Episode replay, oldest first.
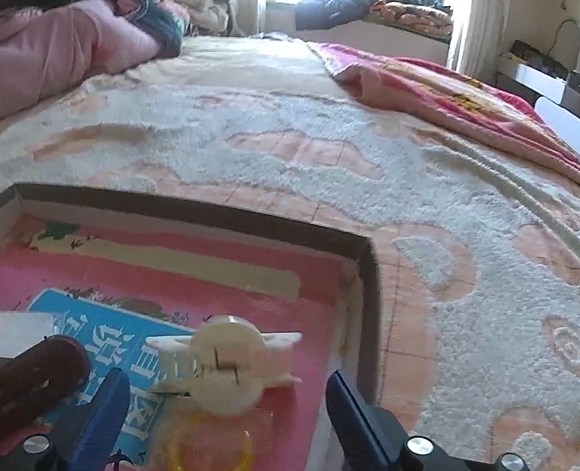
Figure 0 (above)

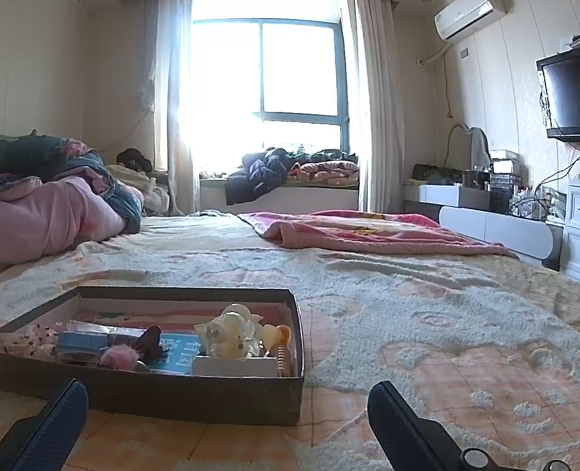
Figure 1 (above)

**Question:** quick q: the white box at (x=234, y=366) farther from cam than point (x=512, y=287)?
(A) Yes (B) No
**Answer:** B

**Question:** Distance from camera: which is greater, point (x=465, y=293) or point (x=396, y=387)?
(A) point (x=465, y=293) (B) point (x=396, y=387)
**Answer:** A

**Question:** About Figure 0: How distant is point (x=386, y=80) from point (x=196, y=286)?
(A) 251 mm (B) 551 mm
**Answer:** B

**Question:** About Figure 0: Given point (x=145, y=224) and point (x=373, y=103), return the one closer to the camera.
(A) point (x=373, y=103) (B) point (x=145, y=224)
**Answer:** B

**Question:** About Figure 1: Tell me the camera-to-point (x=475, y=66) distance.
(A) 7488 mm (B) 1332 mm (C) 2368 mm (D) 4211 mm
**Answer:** C

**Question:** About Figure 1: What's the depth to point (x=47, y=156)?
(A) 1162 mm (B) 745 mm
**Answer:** A

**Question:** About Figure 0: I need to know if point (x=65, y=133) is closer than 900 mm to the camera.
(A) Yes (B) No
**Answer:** A

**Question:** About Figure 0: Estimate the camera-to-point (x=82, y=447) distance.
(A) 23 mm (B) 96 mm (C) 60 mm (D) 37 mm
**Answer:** C

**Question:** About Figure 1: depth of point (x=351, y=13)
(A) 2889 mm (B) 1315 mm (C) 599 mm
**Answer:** A

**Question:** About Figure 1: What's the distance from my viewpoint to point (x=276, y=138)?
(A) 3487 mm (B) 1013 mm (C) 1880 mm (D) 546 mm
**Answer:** A

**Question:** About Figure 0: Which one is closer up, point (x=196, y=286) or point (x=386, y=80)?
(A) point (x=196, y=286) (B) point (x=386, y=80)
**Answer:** A

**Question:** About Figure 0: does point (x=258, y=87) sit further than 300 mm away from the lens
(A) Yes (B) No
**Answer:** A

